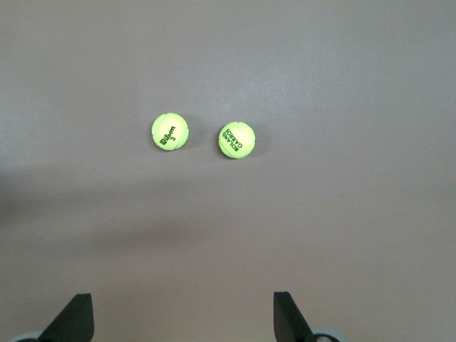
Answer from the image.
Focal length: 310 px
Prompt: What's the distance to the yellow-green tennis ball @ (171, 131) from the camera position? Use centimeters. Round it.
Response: 55 centimeters

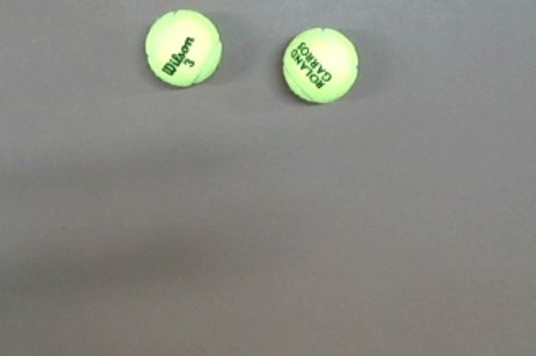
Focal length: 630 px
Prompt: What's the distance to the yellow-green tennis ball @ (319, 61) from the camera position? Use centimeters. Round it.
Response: 55 centimeters

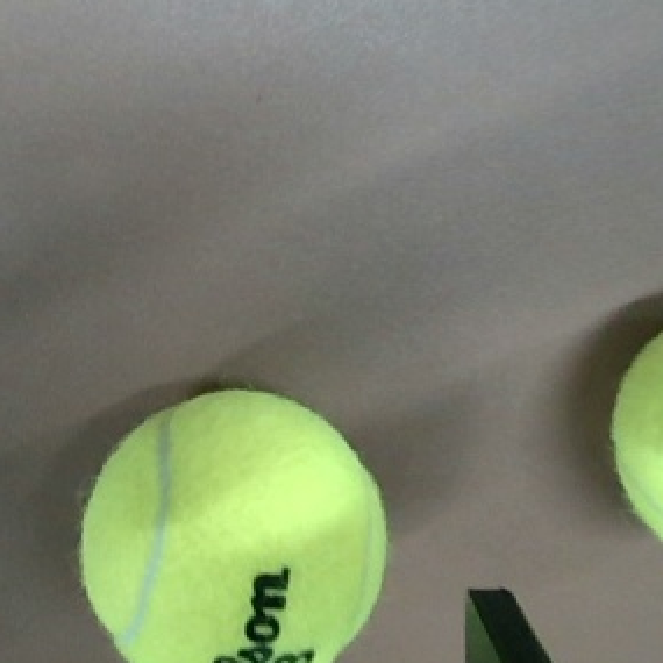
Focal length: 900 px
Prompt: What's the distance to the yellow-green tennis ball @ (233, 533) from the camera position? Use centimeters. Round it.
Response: 18 centimeters

